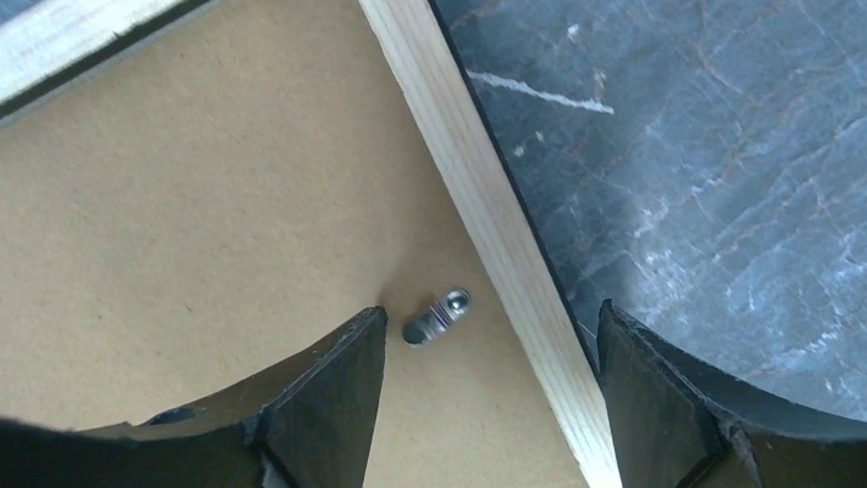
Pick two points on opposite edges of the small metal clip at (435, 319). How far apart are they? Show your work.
Physical size ≈ 2.4 cm
Edges: (406, 340), (468, 296)
Apparent size = √((468 - 406)² + (340 - 296)²) = 76 px
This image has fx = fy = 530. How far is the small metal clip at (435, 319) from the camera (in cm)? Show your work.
Distance from the camera = focal length × physical size / apparent size = 530 × 2.4 / 76 = 16.7 cm
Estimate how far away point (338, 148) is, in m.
0.151
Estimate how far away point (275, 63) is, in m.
0.146
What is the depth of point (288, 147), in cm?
15.3
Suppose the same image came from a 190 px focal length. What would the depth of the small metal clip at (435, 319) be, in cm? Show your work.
Distance from the camera = focal length × physical size / apparent size = 190 × 2.4 / 76 = 6.0 cm
